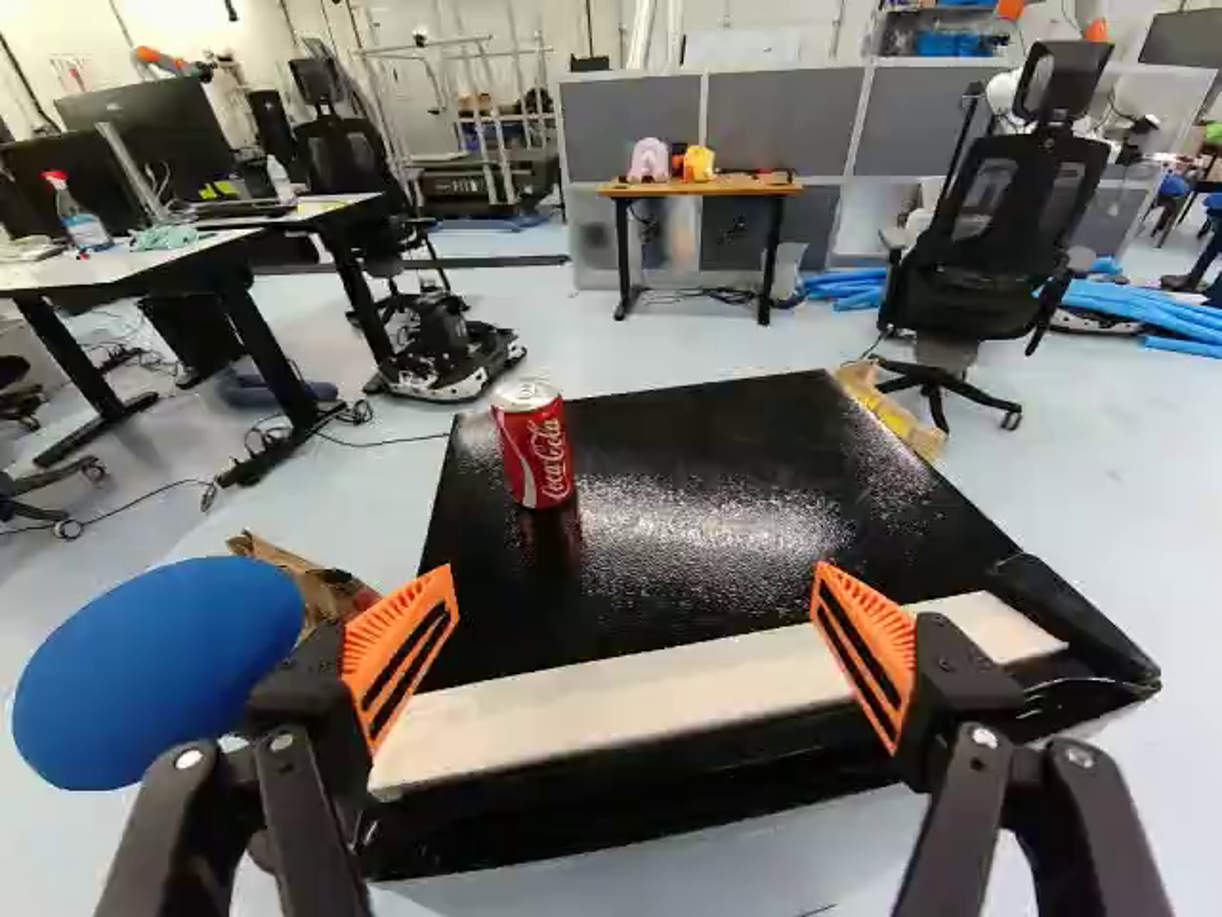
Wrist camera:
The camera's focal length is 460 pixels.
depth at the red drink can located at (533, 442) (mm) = 368
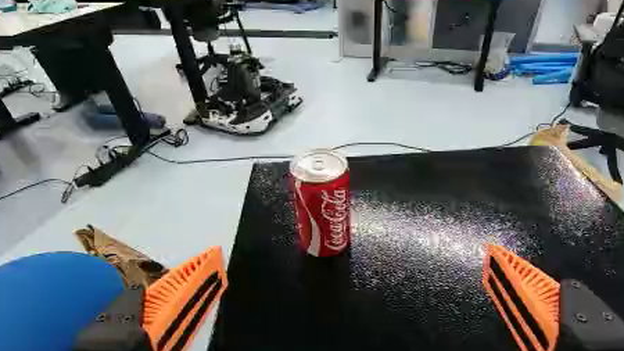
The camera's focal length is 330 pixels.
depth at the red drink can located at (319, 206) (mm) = 314
